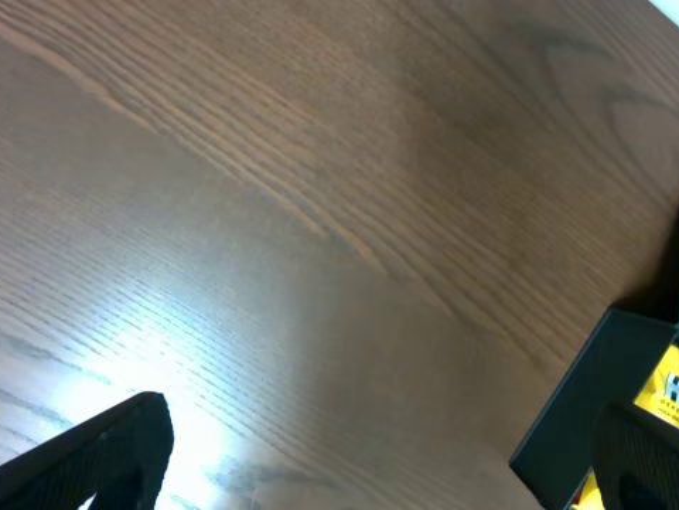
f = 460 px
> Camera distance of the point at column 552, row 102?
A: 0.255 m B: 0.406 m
B
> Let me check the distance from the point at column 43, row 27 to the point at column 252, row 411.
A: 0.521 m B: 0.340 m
B
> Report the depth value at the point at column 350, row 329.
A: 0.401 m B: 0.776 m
A
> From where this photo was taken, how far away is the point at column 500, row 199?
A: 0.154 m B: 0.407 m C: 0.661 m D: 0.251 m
B
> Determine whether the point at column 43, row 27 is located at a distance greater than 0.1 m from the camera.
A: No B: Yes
B
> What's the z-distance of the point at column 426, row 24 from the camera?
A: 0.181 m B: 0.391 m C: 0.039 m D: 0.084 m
B
